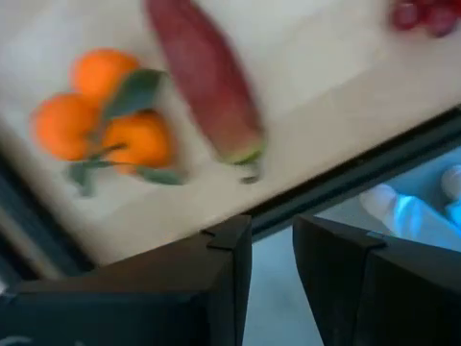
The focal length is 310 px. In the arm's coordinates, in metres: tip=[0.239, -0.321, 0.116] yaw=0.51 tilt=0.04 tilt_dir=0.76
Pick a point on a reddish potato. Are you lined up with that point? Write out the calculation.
Reddish potato: pixel (206, 86)
Going straight down, the gripper lands at: (249, 155)
Error right in the picture ≈ -0.025 m
Error up in the picture ≈ 0.044 m
Picture right, in the arm's axes = (cos(yaw), sin(yaw)) = (cos(0.51), sin(0.51)) = (0.873, 0.488)
Picture up, in the arm's axes = (-sin(yaw), cos(yaw)) = (-0.488, 0.873)
Move = error right × picture right + error up × picture up = -0.025 × (0.873, 0.488) + 0.044 × (-0.488, 0.873) = (-0.043, 0.026) m
Goal = tip + move = (0.239, -0.321) + (-0.043, 0.026) = (0.196, -0.295) m
Length of the move = √((-0.043)² + 0.026²) = 0.050 m
Lined up (within 0.02 m)? 0.050 ≥ 0.02, so no
